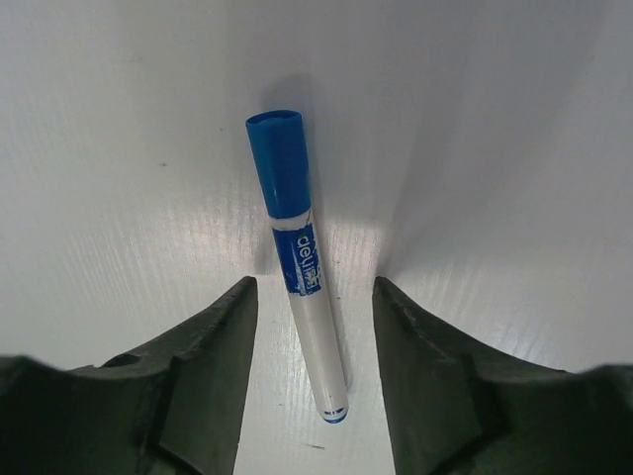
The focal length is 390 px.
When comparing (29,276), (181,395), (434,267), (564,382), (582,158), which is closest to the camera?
(564,382)

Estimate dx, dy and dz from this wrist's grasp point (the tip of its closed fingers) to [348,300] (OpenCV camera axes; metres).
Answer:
(0.014, 0.009, 0.010)

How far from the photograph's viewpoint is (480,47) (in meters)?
0.106

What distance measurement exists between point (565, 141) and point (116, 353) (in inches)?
8.50

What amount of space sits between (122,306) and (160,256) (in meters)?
0.040

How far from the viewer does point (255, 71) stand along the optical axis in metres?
0.116

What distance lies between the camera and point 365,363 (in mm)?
179

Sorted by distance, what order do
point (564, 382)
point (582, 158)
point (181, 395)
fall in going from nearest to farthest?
point (564, 382), point (181, 395), point (582, 158)

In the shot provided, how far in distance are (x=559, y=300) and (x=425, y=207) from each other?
0.222 ft

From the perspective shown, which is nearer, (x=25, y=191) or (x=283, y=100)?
(x=283, y=100)

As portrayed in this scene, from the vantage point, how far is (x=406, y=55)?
0.358ft

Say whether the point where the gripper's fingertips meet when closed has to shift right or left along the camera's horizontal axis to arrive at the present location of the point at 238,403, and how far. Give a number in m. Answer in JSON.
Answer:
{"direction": "left", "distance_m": 0.021}

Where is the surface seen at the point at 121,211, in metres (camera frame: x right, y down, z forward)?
(-0.077, -0.010, 0.149)

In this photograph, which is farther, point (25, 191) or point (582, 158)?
point (25, 191)

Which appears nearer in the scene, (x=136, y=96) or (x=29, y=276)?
(x=136, y=96)

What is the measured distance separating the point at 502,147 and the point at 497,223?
27 mm

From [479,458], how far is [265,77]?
0.109 meters

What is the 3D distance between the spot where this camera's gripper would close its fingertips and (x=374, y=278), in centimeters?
2.4

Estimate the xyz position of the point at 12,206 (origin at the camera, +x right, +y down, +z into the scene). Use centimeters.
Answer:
(-12.3, -1.2, 15.4)

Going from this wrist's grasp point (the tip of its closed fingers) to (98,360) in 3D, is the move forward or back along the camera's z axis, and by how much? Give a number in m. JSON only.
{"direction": "forward", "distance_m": 0.052}

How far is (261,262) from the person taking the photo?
15.4 cm

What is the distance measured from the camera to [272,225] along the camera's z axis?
133 mm

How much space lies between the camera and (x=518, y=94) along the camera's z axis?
11.1cm

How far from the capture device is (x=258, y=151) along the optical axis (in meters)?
0.118

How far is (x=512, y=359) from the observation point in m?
0.075

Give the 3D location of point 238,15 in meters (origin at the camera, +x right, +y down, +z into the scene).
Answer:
(-0.023, -0.063, 0.108)

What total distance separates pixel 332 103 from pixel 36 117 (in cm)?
10.3
